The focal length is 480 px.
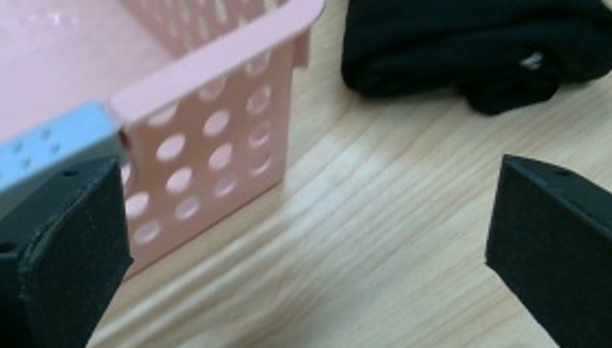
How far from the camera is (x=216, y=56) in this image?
109 mm

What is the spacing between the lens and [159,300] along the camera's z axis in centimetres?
15.8

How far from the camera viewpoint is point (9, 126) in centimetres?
20.4

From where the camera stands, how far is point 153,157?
0.126 meters

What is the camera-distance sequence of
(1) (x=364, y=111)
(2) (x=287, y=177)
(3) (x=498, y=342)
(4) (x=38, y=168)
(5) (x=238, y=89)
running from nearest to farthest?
(4) (x=38, y=168), (5) (x=238, y=89), (3) (x=498, y=342), (2) (x=287, y=177), (1) (x=364, y=111)

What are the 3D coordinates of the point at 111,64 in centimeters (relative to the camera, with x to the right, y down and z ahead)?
(-9.6, -5.4, 22.9)

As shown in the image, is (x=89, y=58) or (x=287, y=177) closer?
(x=287, y=177)

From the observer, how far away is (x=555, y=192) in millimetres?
85

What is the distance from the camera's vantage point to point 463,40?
0.187m

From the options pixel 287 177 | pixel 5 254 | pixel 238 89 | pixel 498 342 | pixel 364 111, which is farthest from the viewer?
pixel 364 111

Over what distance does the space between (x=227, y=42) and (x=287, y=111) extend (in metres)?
0.048

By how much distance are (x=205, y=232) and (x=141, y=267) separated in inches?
1.03

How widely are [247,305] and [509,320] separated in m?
0.086

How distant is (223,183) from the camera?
0.529 ft

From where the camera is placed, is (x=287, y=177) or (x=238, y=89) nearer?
(x=238, y=89)

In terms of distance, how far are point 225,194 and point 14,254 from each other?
0.341 feet

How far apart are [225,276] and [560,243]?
11.0cm

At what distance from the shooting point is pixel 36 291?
6.5cm

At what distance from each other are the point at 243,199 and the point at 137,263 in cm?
4.4

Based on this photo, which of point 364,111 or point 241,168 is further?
point 364,111

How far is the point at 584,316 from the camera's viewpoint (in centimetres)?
7.9

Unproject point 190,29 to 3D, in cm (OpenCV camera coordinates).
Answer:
(-4.9, -6.1, 19.9)

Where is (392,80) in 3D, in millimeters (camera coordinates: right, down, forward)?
(35, -38, 197)
